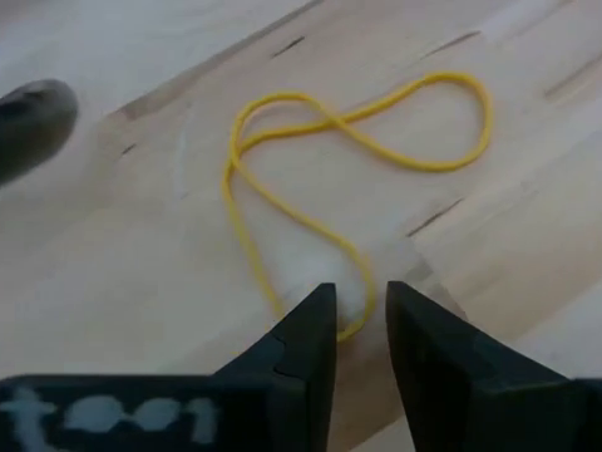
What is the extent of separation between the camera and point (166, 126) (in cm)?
13.9

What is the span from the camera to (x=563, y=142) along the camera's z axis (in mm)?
116

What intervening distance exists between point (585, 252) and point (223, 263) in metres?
0.101

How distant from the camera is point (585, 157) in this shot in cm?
11.3

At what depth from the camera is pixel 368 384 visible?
0.104 metres

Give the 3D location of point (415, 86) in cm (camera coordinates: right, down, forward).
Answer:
(3.7, -4.5, 12.9)

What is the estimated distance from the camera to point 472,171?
117mm

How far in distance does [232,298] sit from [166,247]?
0.027 m

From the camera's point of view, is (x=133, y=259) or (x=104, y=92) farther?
(x=104, y=92)

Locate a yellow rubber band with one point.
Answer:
[335,122]

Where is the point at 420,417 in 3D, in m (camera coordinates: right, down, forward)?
(0.024, 0.038, 0.078)

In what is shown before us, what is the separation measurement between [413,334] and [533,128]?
8.0cm

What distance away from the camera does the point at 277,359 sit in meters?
0.065

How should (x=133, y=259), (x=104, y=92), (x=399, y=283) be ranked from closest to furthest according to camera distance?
(x=399, y=283), (x=133, y=259), (x=104, y=92)

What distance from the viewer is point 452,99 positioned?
12.6 centimetres

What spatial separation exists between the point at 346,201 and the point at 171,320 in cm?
6.1

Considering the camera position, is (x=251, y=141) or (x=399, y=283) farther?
(x=251, y=141)

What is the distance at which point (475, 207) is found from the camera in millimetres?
114
